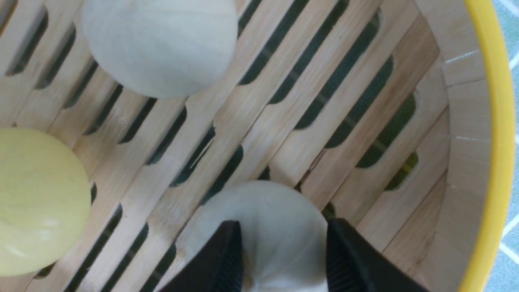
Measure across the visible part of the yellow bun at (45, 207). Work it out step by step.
Actual size ≈ 4.9 cm
Edge pixels: (45, 134), (45, 266)
Size in the image = 266 − 134 = 132 px
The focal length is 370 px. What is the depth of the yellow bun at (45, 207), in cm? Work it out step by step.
Distance from the camera = focal length × actual size / size in the image = 370 × 4.9 / 132 = 13.7 cm
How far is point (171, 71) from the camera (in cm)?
11.9
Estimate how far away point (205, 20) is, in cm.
11.5
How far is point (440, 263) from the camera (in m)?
0.128
